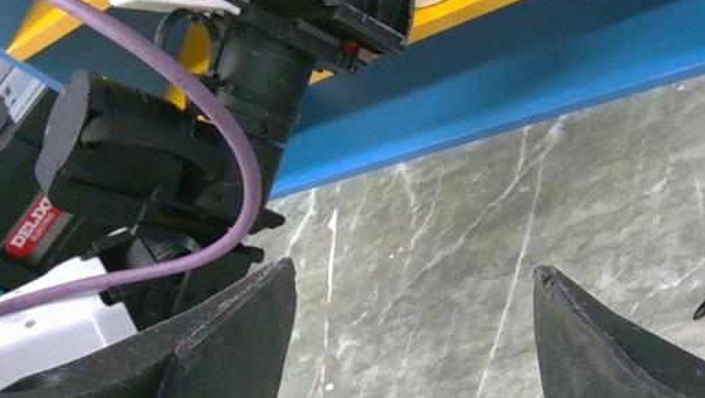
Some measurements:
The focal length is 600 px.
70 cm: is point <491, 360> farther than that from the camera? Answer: no
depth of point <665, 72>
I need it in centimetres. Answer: around 42.5 cm
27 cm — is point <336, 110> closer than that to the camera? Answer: no
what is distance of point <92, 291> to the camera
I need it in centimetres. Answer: around 34.1 cm
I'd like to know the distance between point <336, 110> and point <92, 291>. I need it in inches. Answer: around 14.8 in
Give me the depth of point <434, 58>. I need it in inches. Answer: around 23.6 in
